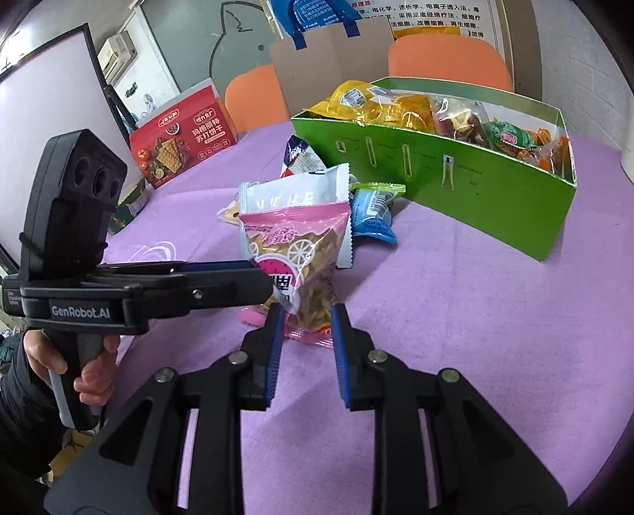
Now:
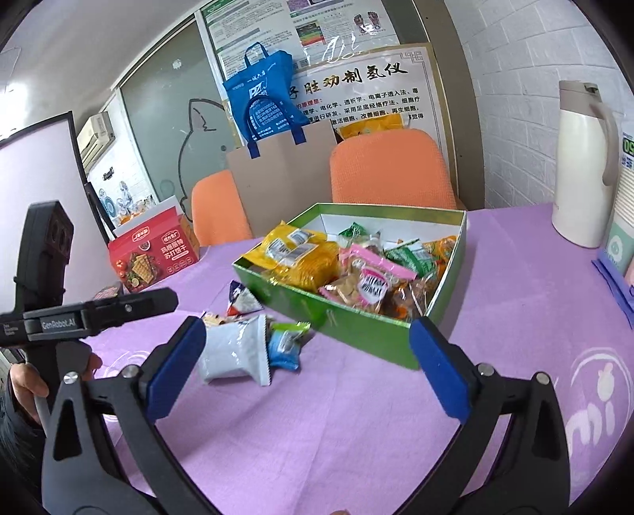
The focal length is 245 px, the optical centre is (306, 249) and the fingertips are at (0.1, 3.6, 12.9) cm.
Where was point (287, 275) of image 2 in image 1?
[381, 116]
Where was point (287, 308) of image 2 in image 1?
[370, 167]
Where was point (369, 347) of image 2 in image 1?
[488, 222]
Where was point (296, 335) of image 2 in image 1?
[390, 196]
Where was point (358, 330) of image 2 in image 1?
[487, 191]
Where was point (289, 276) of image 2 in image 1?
[383, 116]
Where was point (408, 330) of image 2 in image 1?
[574, 190]
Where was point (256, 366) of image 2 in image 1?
[336, 231]
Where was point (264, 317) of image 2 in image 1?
[347, 168]
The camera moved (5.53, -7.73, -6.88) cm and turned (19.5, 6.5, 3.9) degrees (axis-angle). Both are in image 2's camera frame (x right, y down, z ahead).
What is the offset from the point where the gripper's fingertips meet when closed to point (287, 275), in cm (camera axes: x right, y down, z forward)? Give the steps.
Match in image 1: (381, 116)
Lens distortion: too large to triangulate
Estimated depth ≈ 26.9 cm
Right of the camera = (x - centre x) * depth / focal length = (287 - 306) * 26.9 / 245 = -2.1 cm
Down from the camera = (y - centre y) * depth / focal length = (275 - 249) * 26.9 / 245 = 2.9 cm
Offset = (right, down, depth) - fingertips = (-2.1, 2.9, 26.9) - (0.1, 3.6, 12.9) = (-2.2, -0.7, 14.0) cm
If I closed now, would that point be between the fingertips? no
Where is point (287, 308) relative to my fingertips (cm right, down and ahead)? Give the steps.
Match in image 1: (370, 167)
Lens distortion: too large to triangulate
Estimated depth ≈ 29.7 cm
Right of the camera = (x - centre x) * depth / focal length = (287 - 306) * 29.7 / 245 = -2.3 cm
Down from the camera = (y - centre y) * depth / focal length = (308 - 249) * 29.7 / 245 = 7.2 cm
Offset = (right, down, depth) - fingertips = (-2.3, 7.2, 29.7) - (0.1, 3.6, 12.9) = (-2.4, 3.6, 16.8) cm
If I closed now, would that point be between the fingertips? no
